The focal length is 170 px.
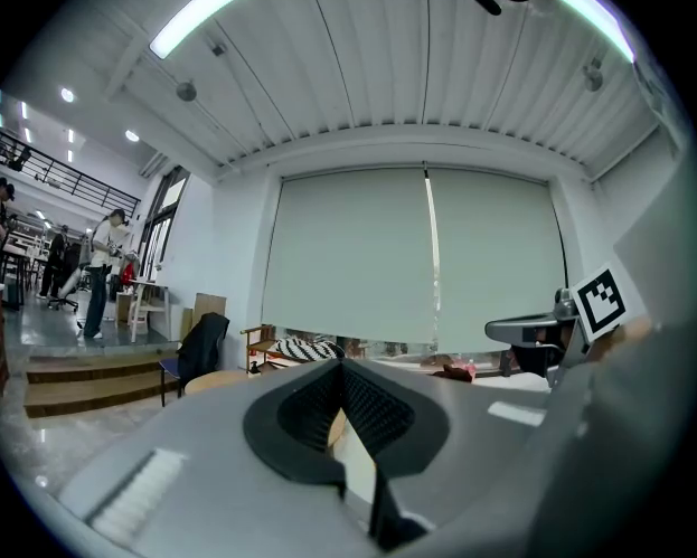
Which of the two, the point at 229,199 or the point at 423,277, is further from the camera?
the point at 229,199

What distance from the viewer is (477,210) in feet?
4.569

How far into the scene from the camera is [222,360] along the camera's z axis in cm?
148.7

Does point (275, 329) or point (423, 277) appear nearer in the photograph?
point (423, 277)

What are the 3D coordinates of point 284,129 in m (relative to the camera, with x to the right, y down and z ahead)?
(-0.702, -1.703, 1.439)

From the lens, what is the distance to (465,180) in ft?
4.758

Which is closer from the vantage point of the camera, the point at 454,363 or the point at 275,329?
the point at 454,363

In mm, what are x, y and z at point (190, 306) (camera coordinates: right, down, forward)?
(-2073, 381, 1691)

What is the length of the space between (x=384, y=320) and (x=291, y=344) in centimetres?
79.1

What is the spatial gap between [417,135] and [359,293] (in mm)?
1686

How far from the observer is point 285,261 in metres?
1.698

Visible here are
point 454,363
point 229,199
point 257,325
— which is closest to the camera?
point 454,363

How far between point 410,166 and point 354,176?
0.628 metres

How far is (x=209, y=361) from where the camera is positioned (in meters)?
0.968

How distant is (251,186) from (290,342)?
75.15 inches

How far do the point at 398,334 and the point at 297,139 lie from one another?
7.858 feet

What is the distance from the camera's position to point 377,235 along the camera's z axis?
154.8 cm

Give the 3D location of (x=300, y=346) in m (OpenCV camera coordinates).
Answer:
(-0.317, 0.450, 1.050)

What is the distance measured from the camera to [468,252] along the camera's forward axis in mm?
1366

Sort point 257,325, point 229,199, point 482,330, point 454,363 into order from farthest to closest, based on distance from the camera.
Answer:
point 229,199 > point 257,325 > point 454,363 > point 482,330

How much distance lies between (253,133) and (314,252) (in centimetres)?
166.1

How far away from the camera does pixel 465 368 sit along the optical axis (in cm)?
126.1

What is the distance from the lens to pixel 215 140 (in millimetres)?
1376
